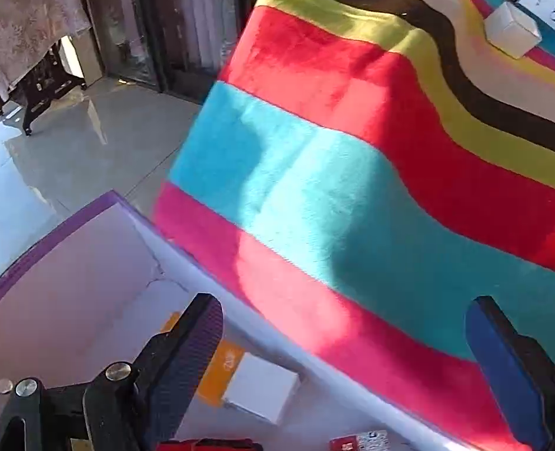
The camera's distance to the point at (78, 249) comes out to 249 mm.
In this image, the depth of the point at (440, 427) is roughly 124 mm.
In this image, the depth of the point at (531, 71) is roughly 268 mm.
In the real scene, the point at (78, 249) and the point at (472, 443) are separated by 276 mm, point to point.
The camera's distance to the point at (371, 64) comes out to 173 mm.
The camera sees the point at (64, 229) at a depth of 237 mm.
Of the point at (472, 443) and the point at (505, 351), the one sitting further away is the point at (472, 443).
